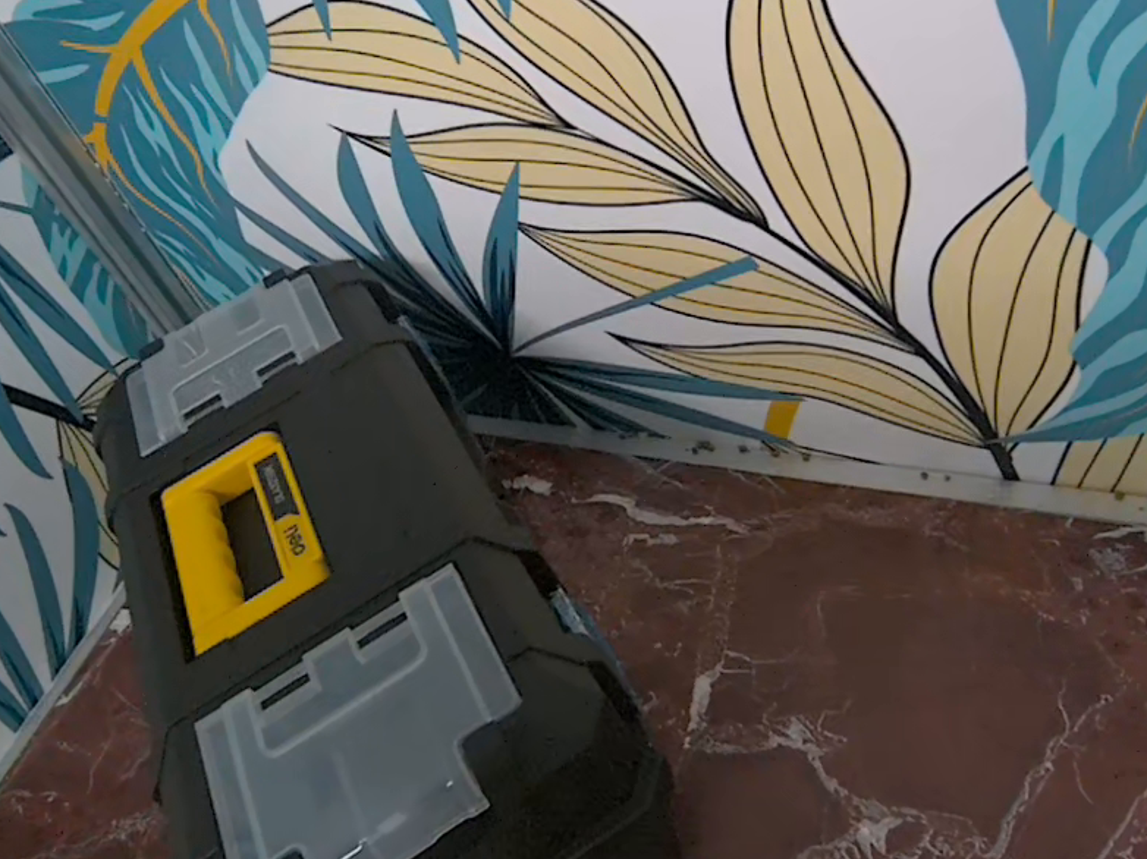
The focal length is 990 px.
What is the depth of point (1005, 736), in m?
0.526
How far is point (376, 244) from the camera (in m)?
0.704
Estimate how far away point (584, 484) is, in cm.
71.3
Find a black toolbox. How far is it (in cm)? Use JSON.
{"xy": [408, 761], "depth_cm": 39.9}
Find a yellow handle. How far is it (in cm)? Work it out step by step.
Pixel: (251, 468)
Edges: (173, 565), (306, 515)
Size in pixels = √((306 - 173)² + (565 - 515)²) = 142 px
Real size ≈ 7.4 cm
Depth = focal length · real size / size in pixels = 990 · 7.4 / 142 = 51.6 cm
